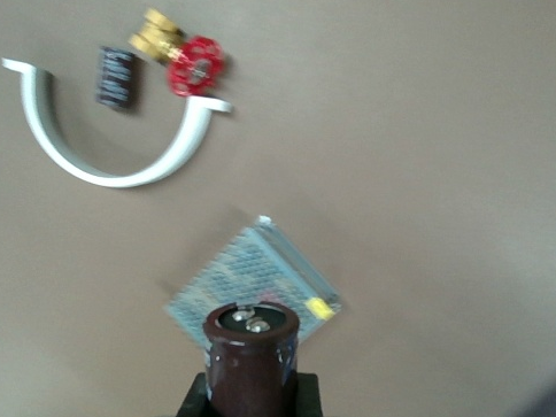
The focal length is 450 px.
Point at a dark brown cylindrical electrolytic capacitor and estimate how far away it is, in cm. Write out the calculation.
Position in the image: (252, 339)
Edge pixels: (211, 406), (293, 406)
Apparent span = 293 - 211 = 82 px
True span ≈ 2.6 cm
Depth = focal length × true span / apparent span = 450 × 2.6 / 82 = 14.3 cm
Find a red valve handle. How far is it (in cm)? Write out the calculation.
Position in the image: (193, 71)
Edge pixels: (177, 94), (214, 41)
Apparent span = √((214 - 177)² + (94 - 41)²) = 65 px
True span ≈ 5.1 cm
Depth = focal length × true span / apparent span = 450 × 5.1 / 65 = 35.3 cm
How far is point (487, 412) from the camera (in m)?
0.405
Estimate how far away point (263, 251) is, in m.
0.366
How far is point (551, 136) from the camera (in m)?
0.349
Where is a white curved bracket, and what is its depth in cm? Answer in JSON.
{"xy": [35, 79], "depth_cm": 38.6}
